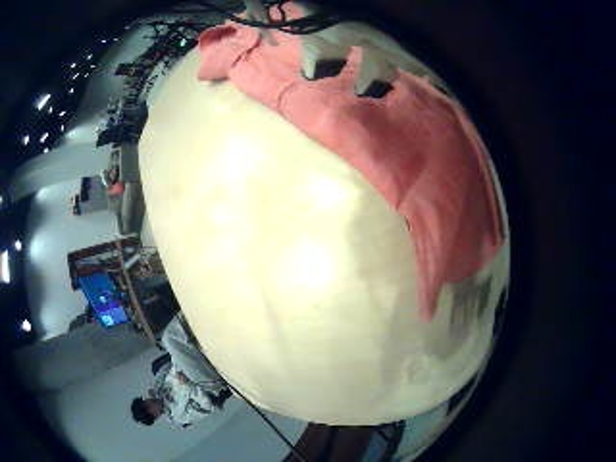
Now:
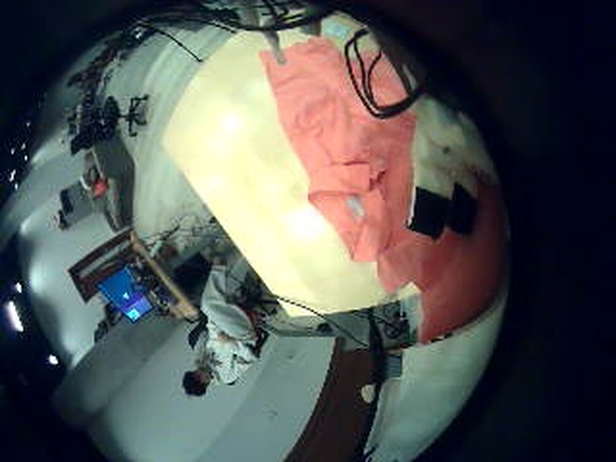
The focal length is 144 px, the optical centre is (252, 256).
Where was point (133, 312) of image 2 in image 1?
[107, 318]
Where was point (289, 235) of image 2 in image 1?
[214, 287]
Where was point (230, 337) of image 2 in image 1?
[188, 380]
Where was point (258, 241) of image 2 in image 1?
[184, 284]
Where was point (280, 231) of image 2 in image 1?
[202, 276]
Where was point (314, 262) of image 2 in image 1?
[253, 347]
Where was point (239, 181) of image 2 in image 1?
[167, 191]
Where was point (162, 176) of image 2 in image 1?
hidden
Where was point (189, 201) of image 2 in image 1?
hidden
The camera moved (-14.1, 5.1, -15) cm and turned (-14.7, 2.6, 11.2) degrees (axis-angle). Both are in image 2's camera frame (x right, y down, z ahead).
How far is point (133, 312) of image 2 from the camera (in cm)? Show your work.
Same point in image 1: (107, 318)
Lens distortion: too large to triangulate
Depth by eye ≈ 139.0 cm
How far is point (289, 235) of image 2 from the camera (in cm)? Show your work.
Same point in image 1: (214, 287)
Lens distortion: small
With the camera's turn undone = (214, 287) rotated by (14.7, -2.6, -11.2) degrees = (211, 257)
Disparity in x = 211 - 289 = -78 px
Pixels from centre = 211 - 252 = -41 px
Depth = (focal length · move right - pixels from centre · move ahead) / disparity = (144 · (-14.1) - (-41) · (-15)) / (-78) = (-2030.4 - 615) / (-78) = -2645.4 / (-78) = 33.9 cm
